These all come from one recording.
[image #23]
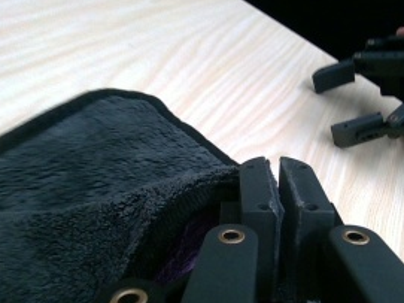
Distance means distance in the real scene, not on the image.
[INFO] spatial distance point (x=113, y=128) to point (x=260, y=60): 18.7 cm
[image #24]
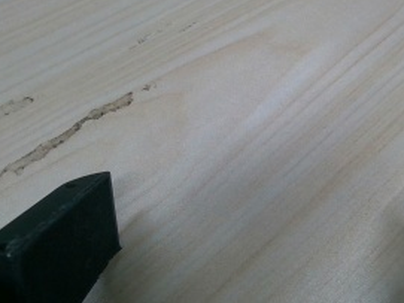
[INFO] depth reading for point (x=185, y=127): 11.7 cm
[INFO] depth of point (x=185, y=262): 9.4 cm
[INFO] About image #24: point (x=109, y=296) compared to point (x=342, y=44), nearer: point (x=109, y=296)
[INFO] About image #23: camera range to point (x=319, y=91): 31.1 cm
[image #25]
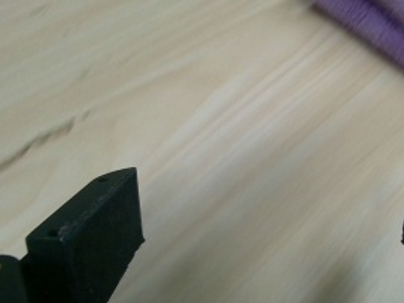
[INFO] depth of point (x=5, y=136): 15.2 cm
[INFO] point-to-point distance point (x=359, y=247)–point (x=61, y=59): 16.5 cm
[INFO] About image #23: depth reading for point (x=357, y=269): 5.7 cm
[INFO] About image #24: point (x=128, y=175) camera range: 11.0 cm
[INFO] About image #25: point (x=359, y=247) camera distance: 11.5 cm
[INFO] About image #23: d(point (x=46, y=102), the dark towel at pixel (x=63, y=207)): 8.5 cm
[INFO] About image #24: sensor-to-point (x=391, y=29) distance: 12.9 cm
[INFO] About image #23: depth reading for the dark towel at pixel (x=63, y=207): 14.7 cm
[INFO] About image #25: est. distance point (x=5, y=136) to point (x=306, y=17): 16.3 cm
